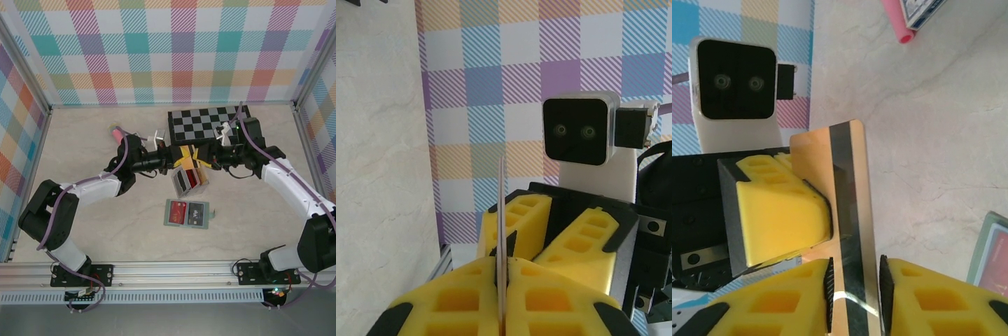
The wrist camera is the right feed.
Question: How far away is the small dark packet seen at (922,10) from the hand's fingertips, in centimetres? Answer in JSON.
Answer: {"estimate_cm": 34.4}

